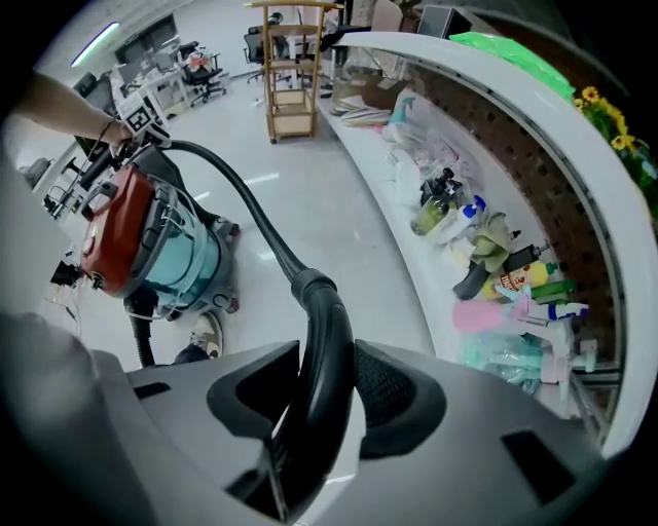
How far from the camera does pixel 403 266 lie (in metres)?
0.57

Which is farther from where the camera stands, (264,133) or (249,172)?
(264,133)

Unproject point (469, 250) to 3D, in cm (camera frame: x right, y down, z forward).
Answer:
(38.3, -4.5, 33.4)

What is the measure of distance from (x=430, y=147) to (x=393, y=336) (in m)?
0.80

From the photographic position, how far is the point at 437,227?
14.15 inches

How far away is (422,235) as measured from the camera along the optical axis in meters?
0.40

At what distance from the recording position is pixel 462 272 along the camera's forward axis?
309mm

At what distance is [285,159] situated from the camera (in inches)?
29.31

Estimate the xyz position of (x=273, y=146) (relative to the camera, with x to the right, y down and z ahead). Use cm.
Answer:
(-33.4, -74.6, 79.2)

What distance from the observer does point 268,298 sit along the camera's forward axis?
0.51 meters

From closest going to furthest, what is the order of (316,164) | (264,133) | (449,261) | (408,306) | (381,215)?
(449,261) < (408,306) < (381,215) < (316,164) < (264,133)

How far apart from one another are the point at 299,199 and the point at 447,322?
695 millimetres

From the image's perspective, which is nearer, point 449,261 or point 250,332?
point 449,261

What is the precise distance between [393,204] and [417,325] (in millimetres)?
423

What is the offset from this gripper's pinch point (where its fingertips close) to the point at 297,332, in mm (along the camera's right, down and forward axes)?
(-91, 159, 368)

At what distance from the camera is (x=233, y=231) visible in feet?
1.81

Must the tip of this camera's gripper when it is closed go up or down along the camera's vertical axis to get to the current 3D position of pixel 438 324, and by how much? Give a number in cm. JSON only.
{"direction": "down", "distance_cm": 9.7}

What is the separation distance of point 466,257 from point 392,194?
0.29 meters

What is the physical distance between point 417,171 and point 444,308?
0.42m

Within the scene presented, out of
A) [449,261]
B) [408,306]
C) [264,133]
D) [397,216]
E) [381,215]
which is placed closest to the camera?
[449,261]

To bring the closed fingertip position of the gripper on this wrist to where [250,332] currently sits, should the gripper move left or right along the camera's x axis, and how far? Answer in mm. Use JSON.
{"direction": "left", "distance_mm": 252}

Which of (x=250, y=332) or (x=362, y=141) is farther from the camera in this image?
(x=362, y=141)

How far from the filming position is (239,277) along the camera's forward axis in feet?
1.72

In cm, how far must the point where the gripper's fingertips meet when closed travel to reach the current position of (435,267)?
39.9

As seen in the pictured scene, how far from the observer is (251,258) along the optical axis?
550 mm

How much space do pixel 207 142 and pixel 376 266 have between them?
154.2 centimetres

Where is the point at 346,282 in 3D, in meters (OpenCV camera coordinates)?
(0.066, 0.054, 0.537)
